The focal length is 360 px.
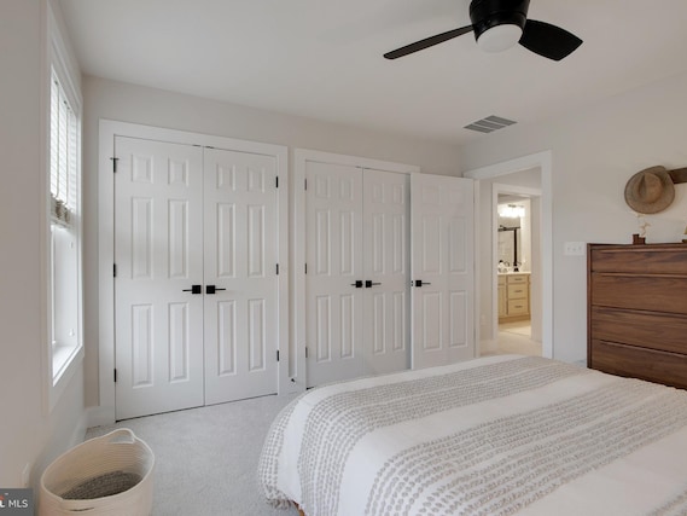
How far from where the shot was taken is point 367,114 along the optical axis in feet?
10.5

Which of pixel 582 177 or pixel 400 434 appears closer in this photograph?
pixel 400 434

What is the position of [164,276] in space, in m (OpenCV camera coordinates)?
(-1.36, 0.14, 2.72)

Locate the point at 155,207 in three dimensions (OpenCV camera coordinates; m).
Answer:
(-1.42, -0.38, 2.68)

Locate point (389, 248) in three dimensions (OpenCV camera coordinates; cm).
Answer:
(46, -10, 366)

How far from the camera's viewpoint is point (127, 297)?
8.55ft

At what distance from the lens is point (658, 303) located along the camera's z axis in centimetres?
219

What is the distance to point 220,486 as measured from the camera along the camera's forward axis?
6.02ft

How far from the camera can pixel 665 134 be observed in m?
2.62

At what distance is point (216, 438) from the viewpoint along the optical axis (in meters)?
2.35

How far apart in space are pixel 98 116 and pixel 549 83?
3281 mm

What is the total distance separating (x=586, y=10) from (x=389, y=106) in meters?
1.46

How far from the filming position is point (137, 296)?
8.65 ft

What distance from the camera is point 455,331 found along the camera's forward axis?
12.8 ft

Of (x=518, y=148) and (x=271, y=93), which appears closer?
(x=271, y=93)

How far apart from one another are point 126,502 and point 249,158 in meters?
2.45

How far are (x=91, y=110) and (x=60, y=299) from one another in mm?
1334

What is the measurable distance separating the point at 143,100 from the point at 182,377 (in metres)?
2.13

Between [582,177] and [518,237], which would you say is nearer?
[582,177]

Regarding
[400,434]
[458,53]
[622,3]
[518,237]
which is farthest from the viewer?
[518,237]

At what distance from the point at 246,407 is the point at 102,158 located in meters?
2.14

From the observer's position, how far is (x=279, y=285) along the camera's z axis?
10.2 feet

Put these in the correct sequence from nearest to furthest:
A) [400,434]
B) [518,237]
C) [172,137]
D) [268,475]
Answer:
1. [400,434]
2. [268,475]
3. [172,137]
4. [518,237]
